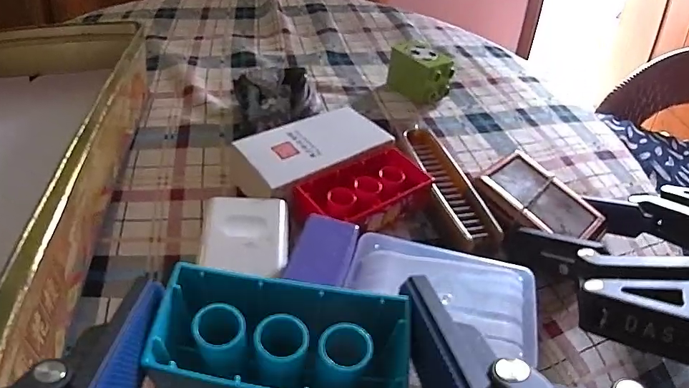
If the camera had to face the gold tin seen at column 28, row 310 squarely, which way would it rotate, left or right?
Answer:
left
Which way, right or left, should the gold tin seen at column 28, row 310 be pushed, as seen from the camera, to bring it to the middle of the picture?
Answer:
right
When painting this scene from back to front, would the purple block seen at column 326, row 245 be painted before the green cube seen at column 421, row 74?
Answer:
no
